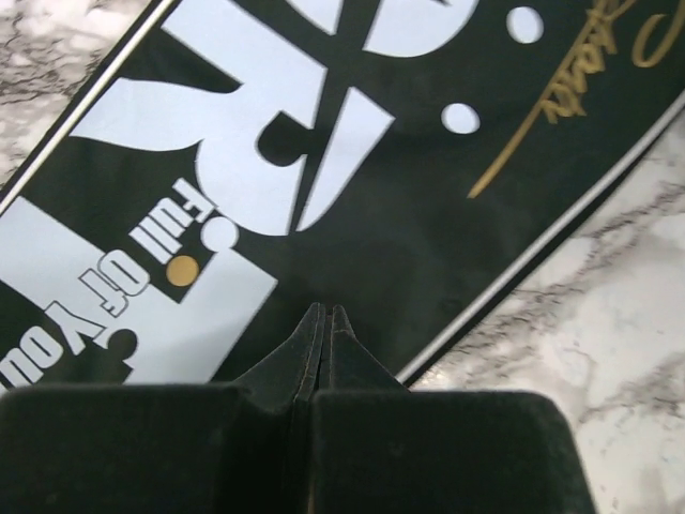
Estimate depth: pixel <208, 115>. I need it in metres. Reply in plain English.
Seen from the camera, pixel <208, 115> lies at a depth of 0.178 metres.
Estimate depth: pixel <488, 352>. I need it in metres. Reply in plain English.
Seen from the camera, pixel <488, 352> lies at a depth of 0.229 metres.
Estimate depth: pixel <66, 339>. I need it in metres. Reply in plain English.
Seen from the camera, pixel <66, 339> lies at a depth of 0.160 metres.
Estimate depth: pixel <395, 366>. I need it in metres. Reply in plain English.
Seen from the camera, pixel <395, 366> lies at a depth of 0.182 metres.
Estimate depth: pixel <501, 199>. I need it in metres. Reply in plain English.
Seen from the camera, pixel <501, 199> lies at a depth of 0.189 metres.
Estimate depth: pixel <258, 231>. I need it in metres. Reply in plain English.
Seen from the camera, pixel <258, 231> lies at a depth of 0.170 metres.
